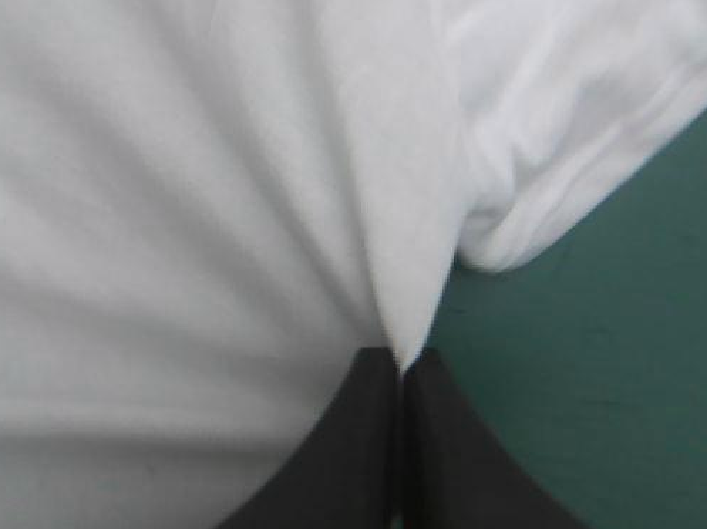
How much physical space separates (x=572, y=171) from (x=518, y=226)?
0.080 feet

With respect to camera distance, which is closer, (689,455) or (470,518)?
(470,518)

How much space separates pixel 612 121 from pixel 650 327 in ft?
0.212

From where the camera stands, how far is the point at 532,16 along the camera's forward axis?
0.675 feet

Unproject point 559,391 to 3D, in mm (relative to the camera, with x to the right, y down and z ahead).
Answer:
(63, 39, 216)

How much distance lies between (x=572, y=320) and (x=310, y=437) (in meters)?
0.143

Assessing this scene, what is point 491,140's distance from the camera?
196 mm

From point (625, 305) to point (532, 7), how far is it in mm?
95

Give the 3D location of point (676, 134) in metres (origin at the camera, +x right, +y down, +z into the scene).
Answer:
(0.101, -0.041, 0.215)

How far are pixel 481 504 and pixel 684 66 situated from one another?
184 mm

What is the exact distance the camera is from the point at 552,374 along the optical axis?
21.6 centimetres

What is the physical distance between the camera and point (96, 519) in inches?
7.99

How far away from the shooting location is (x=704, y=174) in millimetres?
214

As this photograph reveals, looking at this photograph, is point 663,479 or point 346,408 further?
point 663,479

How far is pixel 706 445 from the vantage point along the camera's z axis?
0.215 meters

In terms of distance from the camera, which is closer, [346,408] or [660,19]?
[346,408]

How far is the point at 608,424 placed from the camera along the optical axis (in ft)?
0.708

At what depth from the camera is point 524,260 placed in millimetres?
213

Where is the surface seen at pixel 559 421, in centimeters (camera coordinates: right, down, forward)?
(6.3, 4.8, 21.6)

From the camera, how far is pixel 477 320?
0.216 metres

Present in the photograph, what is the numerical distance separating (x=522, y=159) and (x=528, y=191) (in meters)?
0.011
